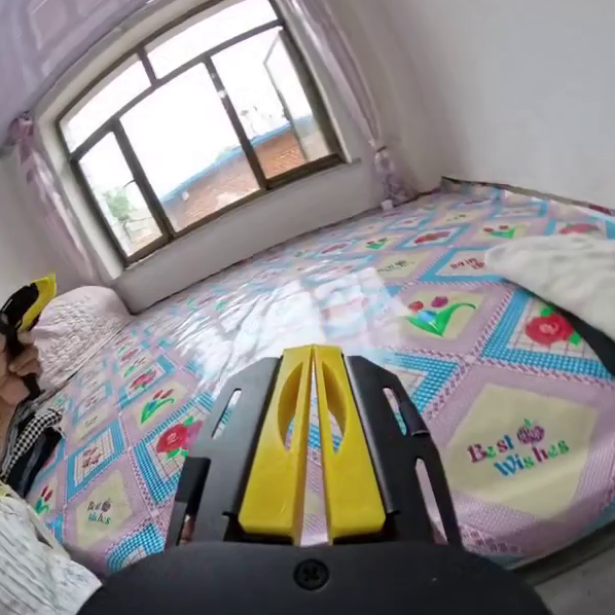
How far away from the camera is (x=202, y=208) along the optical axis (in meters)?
2.140

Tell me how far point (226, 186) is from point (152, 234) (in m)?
0.725

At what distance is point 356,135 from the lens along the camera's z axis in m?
1.879

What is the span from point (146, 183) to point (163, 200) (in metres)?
0.195

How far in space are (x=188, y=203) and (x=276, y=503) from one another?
2.420m

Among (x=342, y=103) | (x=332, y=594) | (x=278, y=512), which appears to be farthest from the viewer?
(x=342, y=103)

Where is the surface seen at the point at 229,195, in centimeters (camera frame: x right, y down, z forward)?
(-59.3, -86.4, 212.9)

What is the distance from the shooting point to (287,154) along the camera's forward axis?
6.829 feet

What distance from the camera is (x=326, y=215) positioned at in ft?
6.888

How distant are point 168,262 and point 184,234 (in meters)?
0.249

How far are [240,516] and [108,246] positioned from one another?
2.734 m

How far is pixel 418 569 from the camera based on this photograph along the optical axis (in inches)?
1.41

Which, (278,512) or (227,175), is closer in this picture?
(278,512)

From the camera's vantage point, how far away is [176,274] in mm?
2173

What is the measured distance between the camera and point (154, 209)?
6.888ft

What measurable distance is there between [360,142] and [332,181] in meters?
0.351

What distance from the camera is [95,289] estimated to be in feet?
6.514

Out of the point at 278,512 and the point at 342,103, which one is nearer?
the point at 278,512

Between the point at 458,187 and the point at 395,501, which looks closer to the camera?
the point at 395,501

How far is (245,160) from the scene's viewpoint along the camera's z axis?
6.687ft

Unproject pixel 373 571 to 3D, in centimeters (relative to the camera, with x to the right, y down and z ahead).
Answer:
(1.2, 4.7, 3.7)

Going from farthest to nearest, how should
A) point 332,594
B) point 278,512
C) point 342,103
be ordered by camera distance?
point 342,103
point 278,512
point 332,594

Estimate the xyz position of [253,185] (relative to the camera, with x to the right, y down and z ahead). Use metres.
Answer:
(-0.413, -0.935, 2.125)
